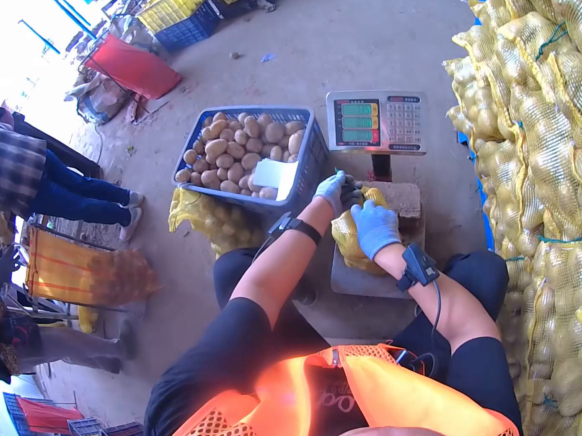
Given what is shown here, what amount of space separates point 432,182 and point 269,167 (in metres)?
0.60

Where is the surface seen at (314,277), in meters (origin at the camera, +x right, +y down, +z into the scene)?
(0.084, 0.213, 0.906)

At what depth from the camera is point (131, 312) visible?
45.15 inches

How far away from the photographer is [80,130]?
2.22 meters

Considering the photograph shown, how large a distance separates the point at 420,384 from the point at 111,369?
1.63 metres

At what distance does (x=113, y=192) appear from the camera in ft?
4.04

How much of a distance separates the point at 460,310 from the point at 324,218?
31.7 centimetres

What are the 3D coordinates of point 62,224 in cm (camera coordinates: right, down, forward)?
(-213.7, 11.2, 169.8)

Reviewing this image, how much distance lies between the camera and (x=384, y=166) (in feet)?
2.58

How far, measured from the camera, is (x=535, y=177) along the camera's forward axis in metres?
0.29

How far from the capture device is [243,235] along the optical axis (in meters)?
1.00

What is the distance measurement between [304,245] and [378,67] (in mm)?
1097

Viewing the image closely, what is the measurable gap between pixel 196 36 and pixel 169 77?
49.1 cm

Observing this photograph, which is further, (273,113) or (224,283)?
(273,113)

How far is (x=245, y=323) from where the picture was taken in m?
0.32

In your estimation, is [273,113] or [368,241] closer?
[368,241]

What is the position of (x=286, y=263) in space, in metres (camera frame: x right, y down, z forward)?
(-0.009, 0.079, 0.441)

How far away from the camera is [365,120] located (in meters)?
0.58

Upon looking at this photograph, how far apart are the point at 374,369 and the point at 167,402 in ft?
0.80

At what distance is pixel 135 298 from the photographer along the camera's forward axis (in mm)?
1092
